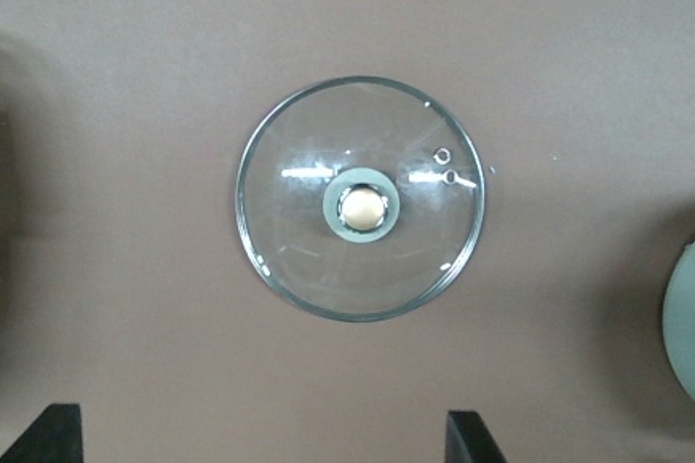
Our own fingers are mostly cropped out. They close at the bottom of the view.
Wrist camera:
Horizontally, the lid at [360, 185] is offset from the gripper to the right.
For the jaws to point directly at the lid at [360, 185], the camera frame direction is up.
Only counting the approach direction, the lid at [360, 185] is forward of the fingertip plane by 392 millimeters.
